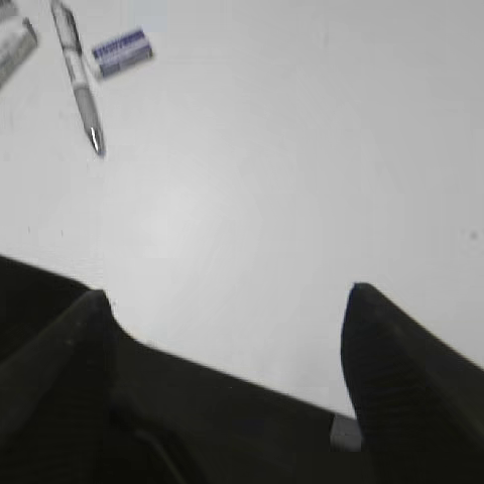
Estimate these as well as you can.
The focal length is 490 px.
[request] Figure out the distance from the fingertips to the eraser @ <129, 49>.
[reply] 30.4 cm
